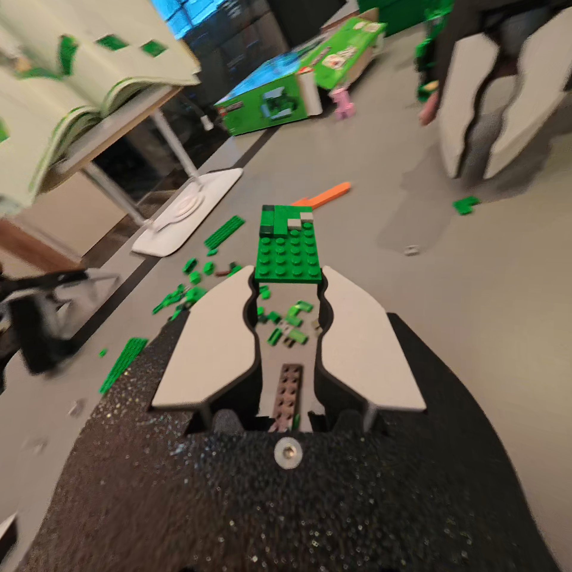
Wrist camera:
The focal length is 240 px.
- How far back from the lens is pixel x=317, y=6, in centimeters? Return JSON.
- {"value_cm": 126.7}
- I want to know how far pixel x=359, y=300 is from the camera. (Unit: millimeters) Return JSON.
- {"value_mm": 101}
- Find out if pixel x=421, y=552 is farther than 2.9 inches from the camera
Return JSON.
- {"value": false}
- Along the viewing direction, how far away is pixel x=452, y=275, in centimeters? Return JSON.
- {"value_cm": 17.6}
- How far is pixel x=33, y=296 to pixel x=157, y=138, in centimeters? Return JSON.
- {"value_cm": 363.7}
